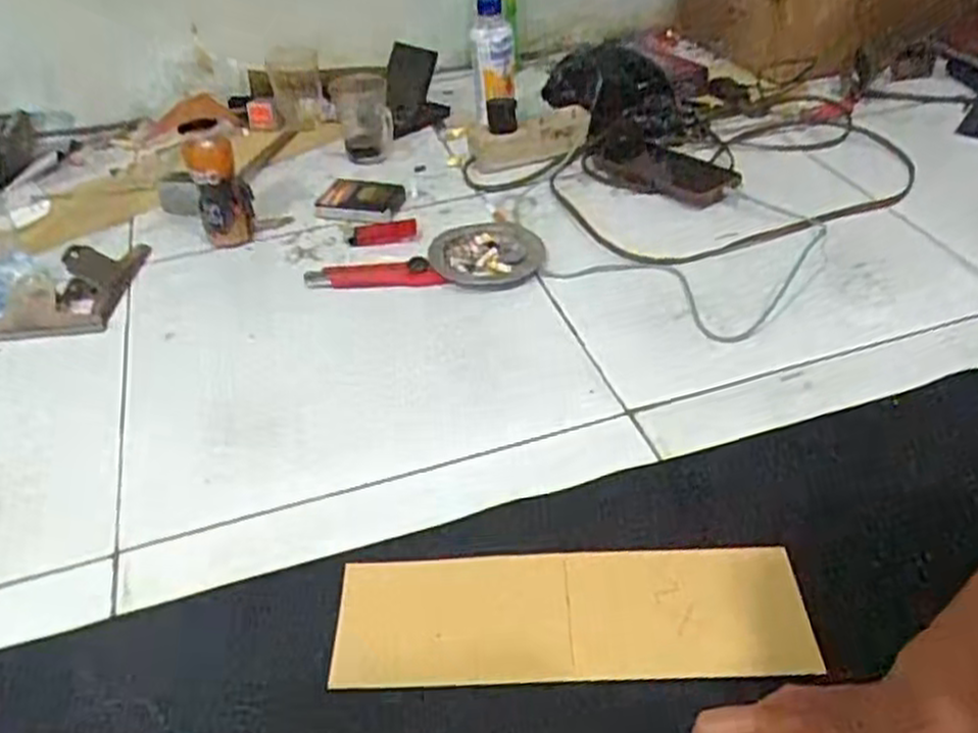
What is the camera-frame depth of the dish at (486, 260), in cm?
81.5
